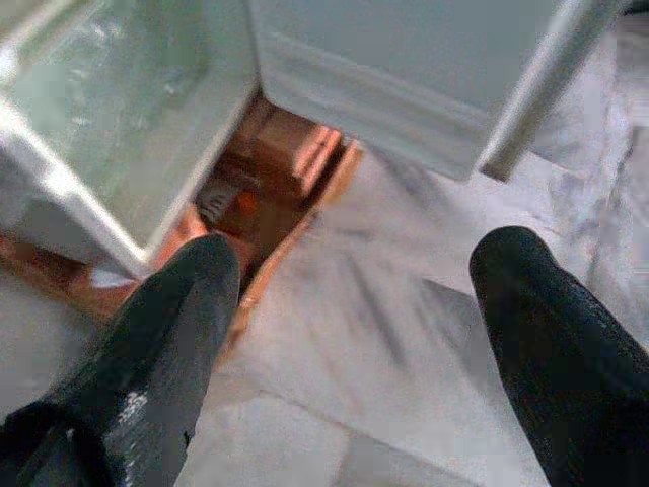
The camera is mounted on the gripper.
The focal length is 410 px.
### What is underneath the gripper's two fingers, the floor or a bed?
Floor

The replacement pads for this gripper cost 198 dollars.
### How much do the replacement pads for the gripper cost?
The replacement pads cost 198 dollars.

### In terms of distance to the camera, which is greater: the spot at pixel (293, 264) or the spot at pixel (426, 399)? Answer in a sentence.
From the camera's viewpoint, the farther of the spot at pixel (293, 264) and the spot at pixel (426, 399) is the spot at pixel (293, 264).

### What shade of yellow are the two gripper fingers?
Black

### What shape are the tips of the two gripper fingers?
Rounded, blunt ends

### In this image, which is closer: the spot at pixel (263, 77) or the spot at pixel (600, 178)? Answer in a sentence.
For the spot at pixel (263, 77) versus the spot at pixel (600, 178), closer to the camera is the spot at pixel (263, 77).

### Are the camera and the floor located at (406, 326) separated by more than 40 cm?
Yes

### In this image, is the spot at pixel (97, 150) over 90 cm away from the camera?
No

